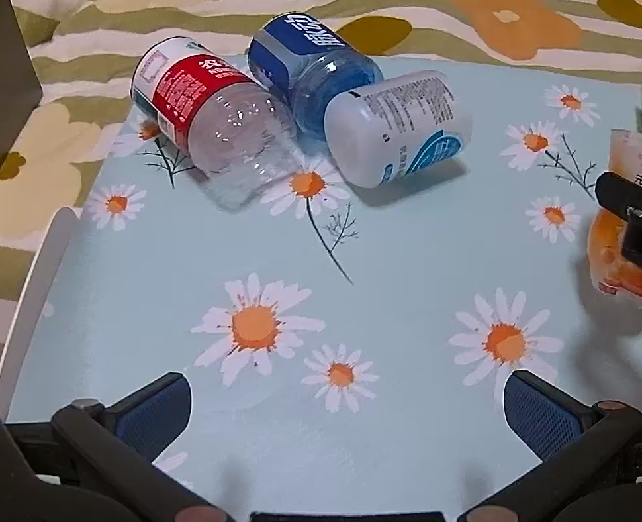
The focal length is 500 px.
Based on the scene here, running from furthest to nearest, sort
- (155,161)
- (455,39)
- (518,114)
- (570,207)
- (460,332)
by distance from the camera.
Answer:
(455,39) > (518,114) > (155,161) > (570,207) > (460,332)

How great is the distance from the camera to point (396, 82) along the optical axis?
0.902ft

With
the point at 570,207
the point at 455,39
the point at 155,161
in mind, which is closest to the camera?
the point at 570,207

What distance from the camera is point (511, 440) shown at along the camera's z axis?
213mm

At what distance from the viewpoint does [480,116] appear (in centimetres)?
34.4

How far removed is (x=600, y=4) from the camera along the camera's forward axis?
822 mm

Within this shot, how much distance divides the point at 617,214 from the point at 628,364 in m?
0.10

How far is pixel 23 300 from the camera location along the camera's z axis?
0.704 feet

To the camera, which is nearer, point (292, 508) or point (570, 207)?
point (292, 508)

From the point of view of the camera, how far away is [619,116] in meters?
0.35

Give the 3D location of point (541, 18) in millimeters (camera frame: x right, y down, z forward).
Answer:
(407, -456, 777)

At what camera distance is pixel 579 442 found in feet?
0.25

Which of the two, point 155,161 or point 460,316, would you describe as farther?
point 155,161

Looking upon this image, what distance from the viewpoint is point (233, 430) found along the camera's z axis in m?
0.22

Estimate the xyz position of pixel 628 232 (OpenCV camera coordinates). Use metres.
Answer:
(0.116, -0.011, 0.161)

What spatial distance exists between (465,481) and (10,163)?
0.66 metres

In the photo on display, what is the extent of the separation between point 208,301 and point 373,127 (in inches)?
5.06

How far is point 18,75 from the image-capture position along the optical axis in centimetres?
60.5

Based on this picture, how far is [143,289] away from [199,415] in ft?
0.27

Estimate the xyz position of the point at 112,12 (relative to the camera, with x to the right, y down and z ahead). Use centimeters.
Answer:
(-38.8, -45.4, 76.7)

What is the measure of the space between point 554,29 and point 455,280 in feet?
2.45

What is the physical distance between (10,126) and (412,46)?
59.3cm

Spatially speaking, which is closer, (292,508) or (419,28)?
(292,508)
